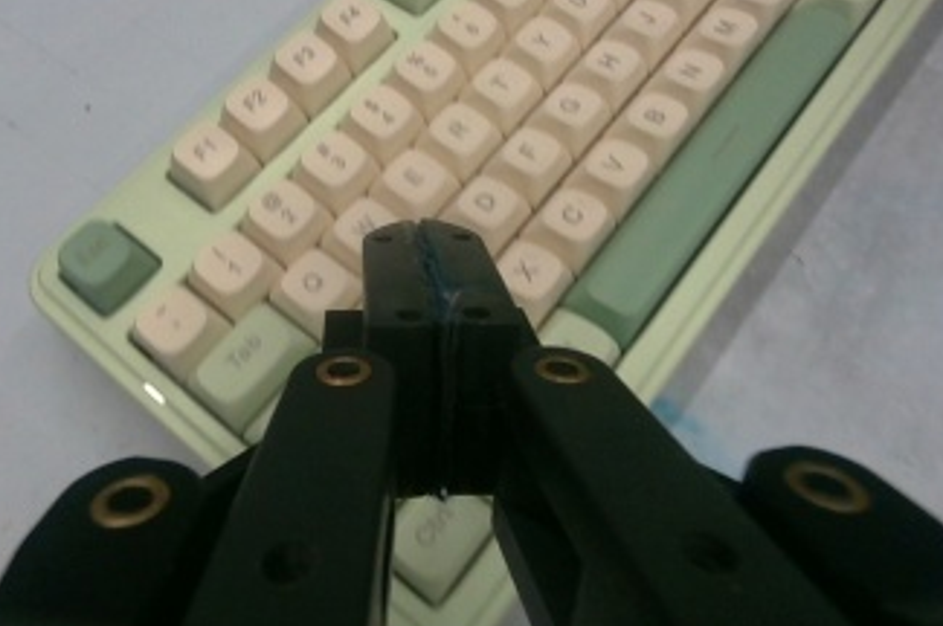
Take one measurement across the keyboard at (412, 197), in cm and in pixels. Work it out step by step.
Real size ~ 21.0 cm
Edge pixels: (44, 254), (836, 133)
Size in the image = sqrt((836 - 44)**2 + (254 - 133)**2) = 801 px
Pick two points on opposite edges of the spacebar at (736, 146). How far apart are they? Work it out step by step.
Real size ~ 1.7 cm
Edge pixels: (703, 122), (759, 163)
Size in the image = sqrt((759 - 703)**2 + (163 - 122)**2) = 69 px
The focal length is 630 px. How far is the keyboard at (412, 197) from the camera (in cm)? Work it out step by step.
Distance = focal length * real size / size in the image = 630 * 21.0 / 801 = 16.5 cm
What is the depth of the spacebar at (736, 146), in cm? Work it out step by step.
Distance = focal length * real size / size in the image = 630 * 1.7 / 69 = 15.5 cm
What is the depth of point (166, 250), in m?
0.16
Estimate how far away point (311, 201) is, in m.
0.16
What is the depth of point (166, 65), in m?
0.23
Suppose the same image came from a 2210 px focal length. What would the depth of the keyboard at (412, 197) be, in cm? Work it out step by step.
Distance = focal length * real size / size in the image = 2210 * 21.0 / 801 = 57.9 cm
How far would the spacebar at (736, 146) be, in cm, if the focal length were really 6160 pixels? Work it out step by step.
Distance = focal length * real size / size in the image = 6160 * 1.7 / 69 = 151.8 cm
